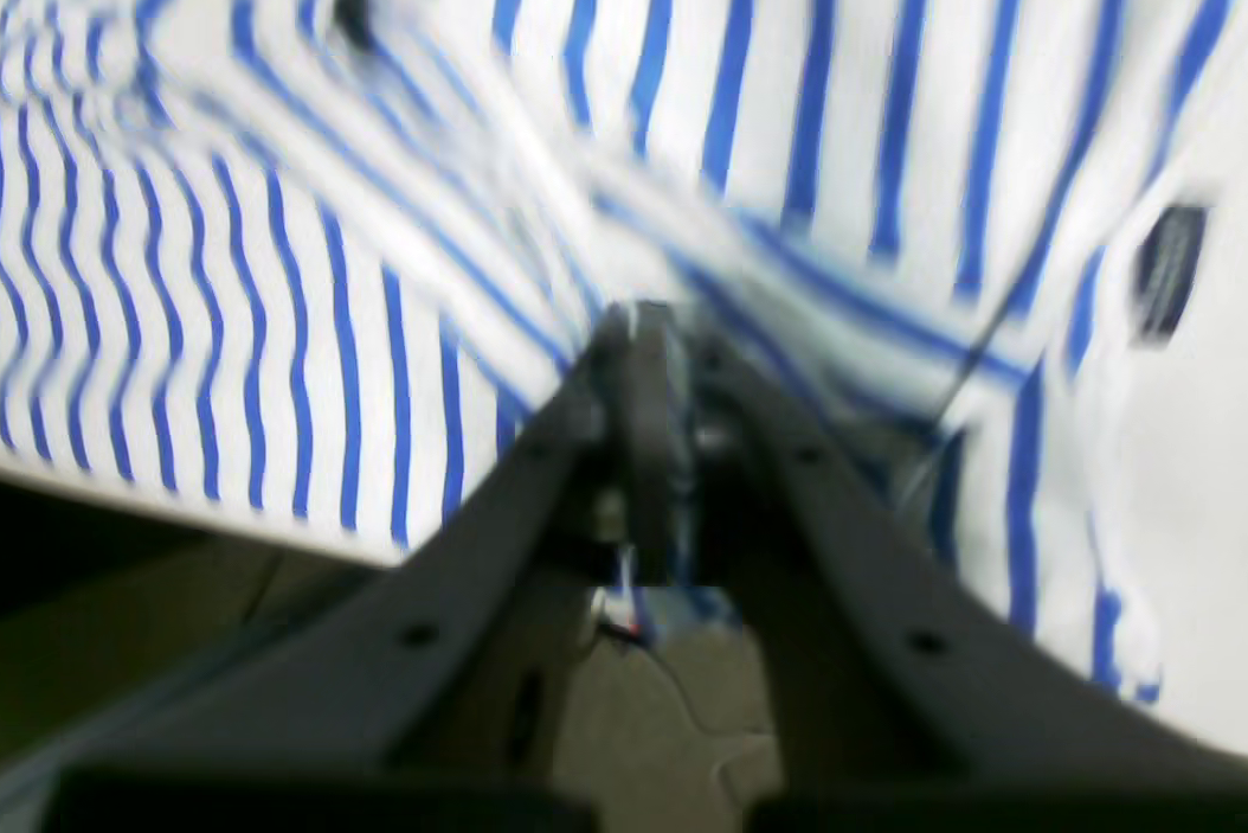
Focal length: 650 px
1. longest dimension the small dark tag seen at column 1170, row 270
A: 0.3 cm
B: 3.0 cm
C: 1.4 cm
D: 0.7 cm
B
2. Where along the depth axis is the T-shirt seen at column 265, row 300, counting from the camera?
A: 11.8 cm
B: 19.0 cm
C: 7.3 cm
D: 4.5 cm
B
